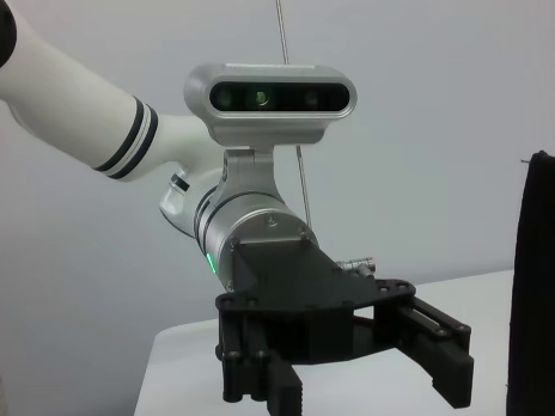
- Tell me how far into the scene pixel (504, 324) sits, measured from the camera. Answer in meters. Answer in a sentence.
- Pixel (504, 324) sits 0.690 m from the camera.
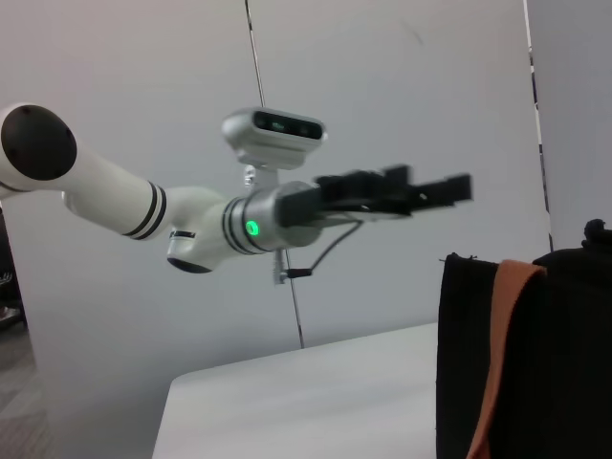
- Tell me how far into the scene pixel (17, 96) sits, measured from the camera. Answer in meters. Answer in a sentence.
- Pixel (17, 96) sits 0.810 m from the camera.
